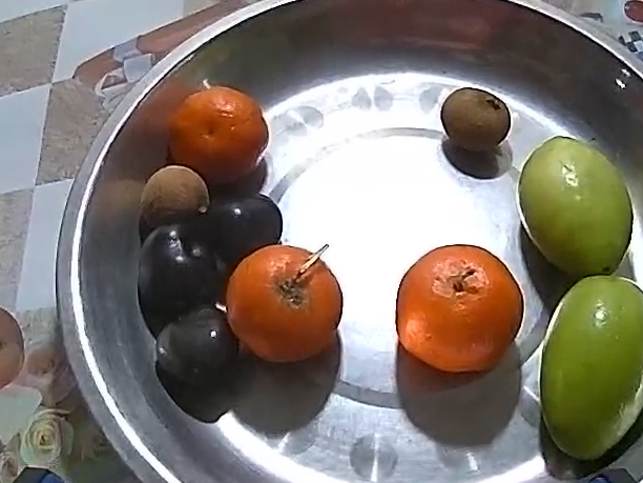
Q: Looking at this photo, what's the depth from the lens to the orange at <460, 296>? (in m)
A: In camera coordinates, the orange at <460, 296> has a depth of 0.184 m.
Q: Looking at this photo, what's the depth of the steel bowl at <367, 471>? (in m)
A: In camera coordinates, the steel bowl at <367, 471> has a depth of 0.198 m.
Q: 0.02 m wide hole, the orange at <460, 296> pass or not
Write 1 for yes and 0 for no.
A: 0
